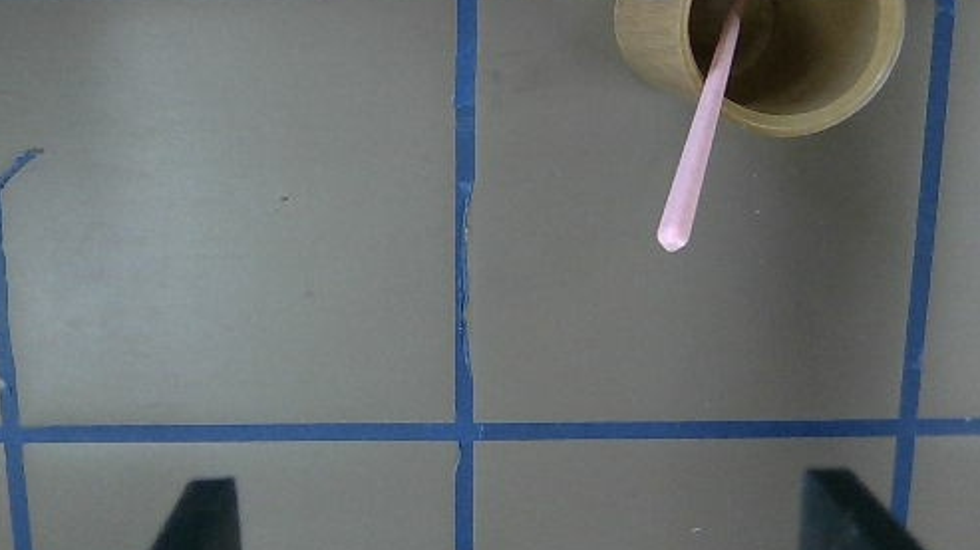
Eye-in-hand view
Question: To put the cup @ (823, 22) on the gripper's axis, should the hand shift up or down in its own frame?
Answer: Move the gripper up.

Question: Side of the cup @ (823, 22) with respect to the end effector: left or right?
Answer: Right, judging by the image.

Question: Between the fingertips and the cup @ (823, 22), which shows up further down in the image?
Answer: The fingertips are further down in the image.

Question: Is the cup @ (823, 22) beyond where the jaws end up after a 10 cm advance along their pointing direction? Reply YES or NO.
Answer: YES

